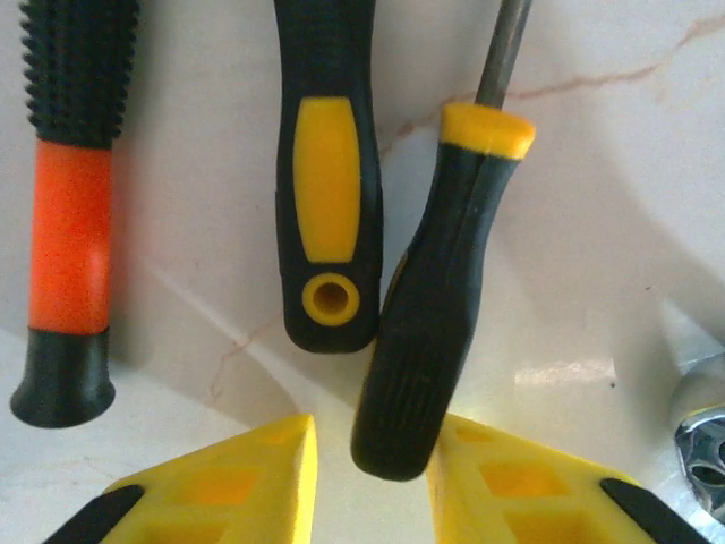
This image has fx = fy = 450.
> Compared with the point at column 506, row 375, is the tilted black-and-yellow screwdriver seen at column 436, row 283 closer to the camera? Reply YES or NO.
YES.
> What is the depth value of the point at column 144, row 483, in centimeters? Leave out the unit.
6.4
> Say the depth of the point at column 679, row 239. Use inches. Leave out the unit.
3.0
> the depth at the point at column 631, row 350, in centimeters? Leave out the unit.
8.4
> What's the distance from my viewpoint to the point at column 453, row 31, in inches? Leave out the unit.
2.6
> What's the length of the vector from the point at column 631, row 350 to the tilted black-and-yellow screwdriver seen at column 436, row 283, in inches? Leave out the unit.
1.9
